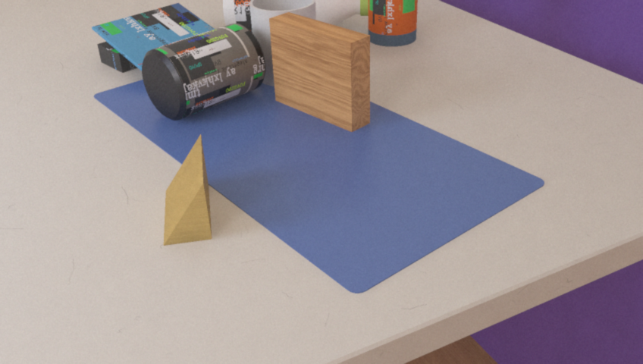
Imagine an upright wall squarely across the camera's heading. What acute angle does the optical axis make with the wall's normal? 32°
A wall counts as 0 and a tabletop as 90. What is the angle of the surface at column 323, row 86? 0°
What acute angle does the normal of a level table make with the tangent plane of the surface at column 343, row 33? 90°
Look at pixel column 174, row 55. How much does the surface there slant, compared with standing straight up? 65°
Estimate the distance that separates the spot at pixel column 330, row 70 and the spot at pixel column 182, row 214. 22.1 centimeters
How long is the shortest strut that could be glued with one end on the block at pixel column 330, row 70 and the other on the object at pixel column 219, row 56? 1.2 centimeters
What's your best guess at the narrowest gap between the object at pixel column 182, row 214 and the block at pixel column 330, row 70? 15.3 centimeters
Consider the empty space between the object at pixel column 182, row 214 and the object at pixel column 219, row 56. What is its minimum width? 10.9 centimeters
